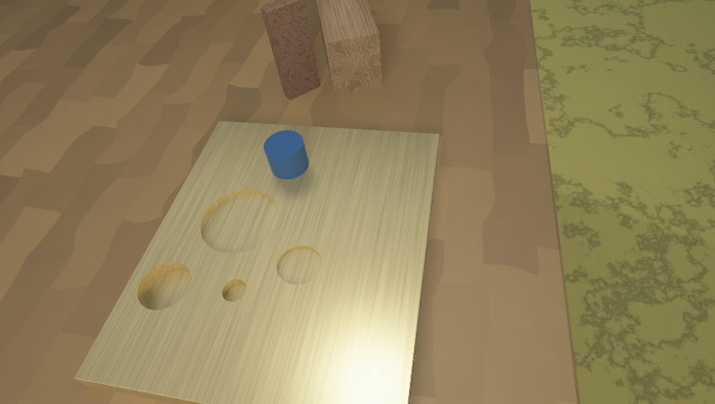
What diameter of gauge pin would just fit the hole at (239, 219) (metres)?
0.048 m
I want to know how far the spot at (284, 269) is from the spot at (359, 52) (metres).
0.179 m
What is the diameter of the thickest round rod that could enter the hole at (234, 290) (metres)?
0.013 m
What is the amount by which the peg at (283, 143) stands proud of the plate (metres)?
0.020 m
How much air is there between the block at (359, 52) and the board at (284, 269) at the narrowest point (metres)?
0.053 m
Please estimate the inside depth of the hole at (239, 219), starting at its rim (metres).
0.004 m
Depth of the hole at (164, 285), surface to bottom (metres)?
0.010 m
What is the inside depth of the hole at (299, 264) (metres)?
0.003 m
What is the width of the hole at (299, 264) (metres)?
0.025 m
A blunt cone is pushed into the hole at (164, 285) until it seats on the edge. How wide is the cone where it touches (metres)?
0.030 m
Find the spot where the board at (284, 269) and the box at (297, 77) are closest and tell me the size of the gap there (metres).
0.043 m
